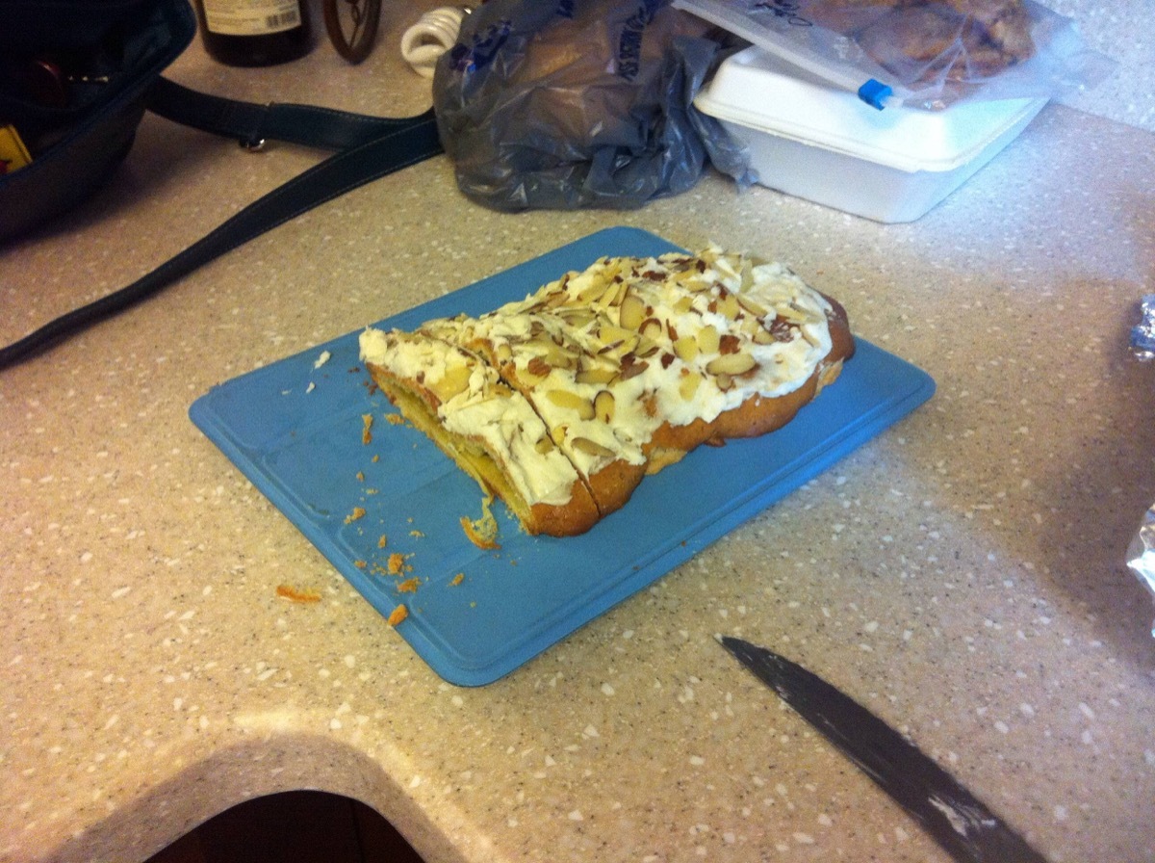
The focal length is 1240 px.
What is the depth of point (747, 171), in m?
0.866
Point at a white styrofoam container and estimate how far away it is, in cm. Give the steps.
Position in the image: (854, 140)
Endpoints: (694, 102), (988, 161)
Span in the image = √((988 - 694)² + (161 - 102)²) = 300 px
Physical span ≈ 19.5 cm
Depth = focal length · physical span / span in the image = 1240 · 19.5 / 300 = 80.6 cm
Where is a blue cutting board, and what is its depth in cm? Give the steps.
Position in the image: (432, 493)
Endpoints: (265, 493), (929, 395)
Span in the image = √((929 - 265)² + (493 - 395)²) = 671 px
Physical span ≈ 33.1 cm
Depth = focal length · physical span / span in the image = 1240 · 33.1 / 671 = 61.2 cm
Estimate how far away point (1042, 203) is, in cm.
85.5
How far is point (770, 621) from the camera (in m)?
0.557
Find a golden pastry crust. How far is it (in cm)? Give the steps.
Position in the image: (611, 378)
Endpoints: (414, 420), (847, 326)
Span in the image = √((847 - 414)² + (420 - 326)²) = 443 px
Physical span ≈ 22.5 cm
Depth = focal length · physical span / span in the image = 1240 · 22.5 / 443 = 63.0 cm
